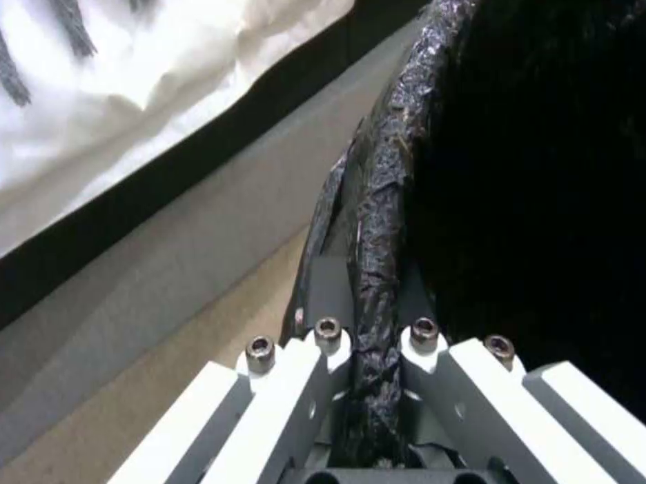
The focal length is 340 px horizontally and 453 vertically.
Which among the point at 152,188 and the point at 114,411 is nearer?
the point at 152,188

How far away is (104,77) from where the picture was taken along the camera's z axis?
0.28 meters

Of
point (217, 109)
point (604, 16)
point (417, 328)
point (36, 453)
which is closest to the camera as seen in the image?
point (417, 328)

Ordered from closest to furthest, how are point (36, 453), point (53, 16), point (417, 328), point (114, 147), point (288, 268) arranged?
point (417, 328) < point (53, 16) < point (114, 147) < point (36, 453) < point (288, 268)

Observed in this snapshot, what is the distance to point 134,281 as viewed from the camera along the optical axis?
463 millimetres

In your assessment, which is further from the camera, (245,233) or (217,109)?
(245,233)

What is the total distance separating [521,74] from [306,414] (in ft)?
0.53

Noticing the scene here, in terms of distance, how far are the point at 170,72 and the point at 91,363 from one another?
0.33 m

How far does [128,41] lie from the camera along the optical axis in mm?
288

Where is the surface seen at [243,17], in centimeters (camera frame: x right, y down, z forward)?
(-8.6, -18.3, 36.8)

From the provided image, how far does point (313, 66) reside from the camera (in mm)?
585

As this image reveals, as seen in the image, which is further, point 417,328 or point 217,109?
point 217,109

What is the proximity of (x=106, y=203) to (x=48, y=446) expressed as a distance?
28.5cm

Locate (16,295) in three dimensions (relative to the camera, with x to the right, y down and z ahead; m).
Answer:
(-0.303, 0.040, 0.335)

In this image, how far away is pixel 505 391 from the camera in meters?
0.07

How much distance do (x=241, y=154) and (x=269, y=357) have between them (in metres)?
0.46

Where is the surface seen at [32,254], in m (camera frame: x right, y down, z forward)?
(-0.281, 0.009, 0.328)

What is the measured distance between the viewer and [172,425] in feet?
0.23

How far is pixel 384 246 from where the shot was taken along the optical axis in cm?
9.6

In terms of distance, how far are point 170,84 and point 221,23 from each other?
0.235ft

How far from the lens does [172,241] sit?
48.5 cm

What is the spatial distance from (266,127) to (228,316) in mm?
243

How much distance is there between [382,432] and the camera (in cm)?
8.5
